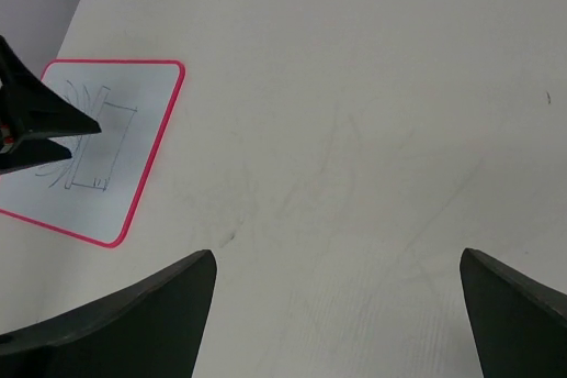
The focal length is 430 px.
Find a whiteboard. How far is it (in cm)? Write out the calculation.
Position in the image: (83, 196)
Endpoints: (53, 228), (115, 60)
Span in the image = √((115 - 53)² + (228 - 60)²) = 179 px
Physical span ≈ 27.7 cm
Distance = focal length · physical span / span in the image = 430 · 27.7 / 179 = 66.5 cm
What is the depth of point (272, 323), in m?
0.435
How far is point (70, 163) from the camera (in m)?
0.648
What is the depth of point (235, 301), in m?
0.460
